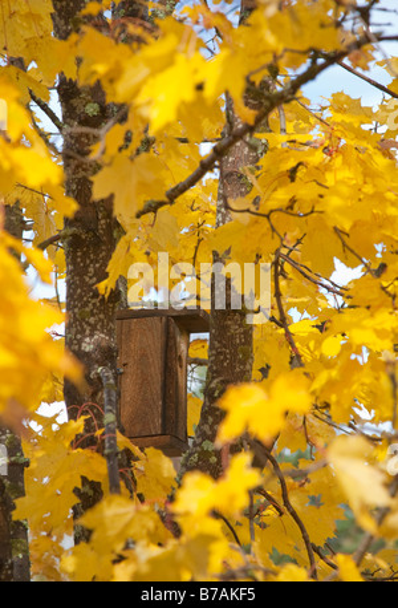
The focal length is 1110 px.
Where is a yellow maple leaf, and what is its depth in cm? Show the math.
Position in the image: (263, 406)
Opposite edges: (219, 429), (308, 385)
Size in pixels = sqrt((308 - 219)^2 + (429 - 385)^2) = 99 px
Actual size ≈ 13.3 cm
Distance from the camera = focal length * actual size / size in pixels = 1110 * 13.3 / 99 = 149.1 cm
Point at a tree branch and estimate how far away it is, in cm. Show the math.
Position in the image: (250, 129)
Opposite edges: (135, 217), (366, 36)
Size in pixels = sqrt((366 - 135)^2 + (217 - 36)^2) = 293 px
Actual size ≈ 48.5 cm
Distance from the camera = focal length * actual size / size in pixels = 1110 * 48.5 / 293 = 183.7 cm
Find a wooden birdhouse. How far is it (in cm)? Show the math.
Position in the image: (155, 375)
Opposite edges: (153, 446), (158, 309)
Size in pixels = sqrt((158 - 153)^2 + (446 - 309)^2) = 137 px
Actual size ≈ 34.5 cm
Distance from the camera = focal length * actual size / size in pixels = 1110 * 34.5 / 137 = 279.5 cm
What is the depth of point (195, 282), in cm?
304.5
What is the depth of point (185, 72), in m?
1.491
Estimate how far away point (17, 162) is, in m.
1.579
